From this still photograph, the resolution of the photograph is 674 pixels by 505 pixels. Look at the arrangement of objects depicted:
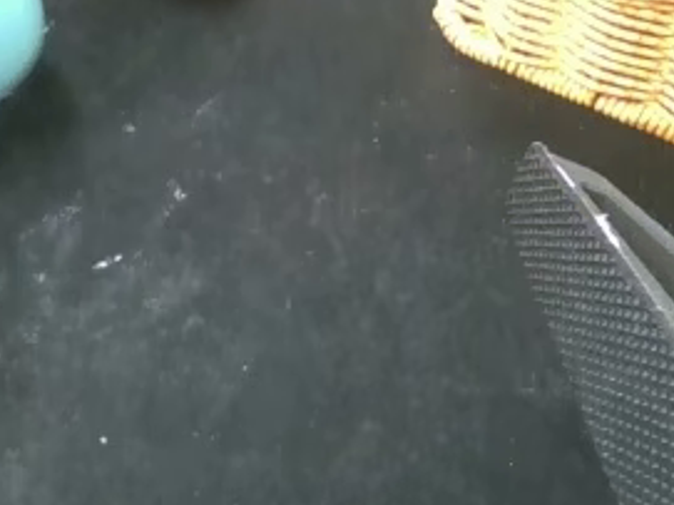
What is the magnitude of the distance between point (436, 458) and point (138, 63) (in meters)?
0.192

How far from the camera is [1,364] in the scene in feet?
0.890

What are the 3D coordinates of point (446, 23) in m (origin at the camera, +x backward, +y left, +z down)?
(-0.309, -0.039, -0.085)

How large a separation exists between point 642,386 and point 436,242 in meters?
0.180

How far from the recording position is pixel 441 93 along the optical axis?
302 mm

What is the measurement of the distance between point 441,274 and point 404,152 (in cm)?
4.8

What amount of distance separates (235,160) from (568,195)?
19.9cm

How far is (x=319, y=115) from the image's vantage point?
30.3 centimetres

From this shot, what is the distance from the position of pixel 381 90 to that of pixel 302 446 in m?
0.132

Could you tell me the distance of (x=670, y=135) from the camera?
0.280m

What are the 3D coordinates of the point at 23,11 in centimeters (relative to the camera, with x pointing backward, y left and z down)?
(-28.4, 11.6, -9.1)

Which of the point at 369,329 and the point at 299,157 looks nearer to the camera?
the point at 369,329

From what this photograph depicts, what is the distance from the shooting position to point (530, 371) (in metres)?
0.255

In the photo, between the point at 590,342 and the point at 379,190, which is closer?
the point at 590,342

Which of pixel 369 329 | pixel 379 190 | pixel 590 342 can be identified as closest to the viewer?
pixel 590 342

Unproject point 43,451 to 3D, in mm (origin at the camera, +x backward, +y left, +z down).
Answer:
(-257, 96, 66)

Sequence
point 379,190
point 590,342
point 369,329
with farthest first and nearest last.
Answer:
point 379,190, point 369,329, point 590,342

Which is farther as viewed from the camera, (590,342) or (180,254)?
(180,254)

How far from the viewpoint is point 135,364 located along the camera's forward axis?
10.52 inches

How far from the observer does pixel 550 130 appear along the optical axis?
29.0 centimetres

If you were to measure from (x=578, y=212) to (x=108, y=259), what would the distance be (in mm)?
208

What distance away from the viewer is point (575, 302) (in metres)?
0.112

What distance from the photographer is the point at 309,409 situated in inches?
10.08
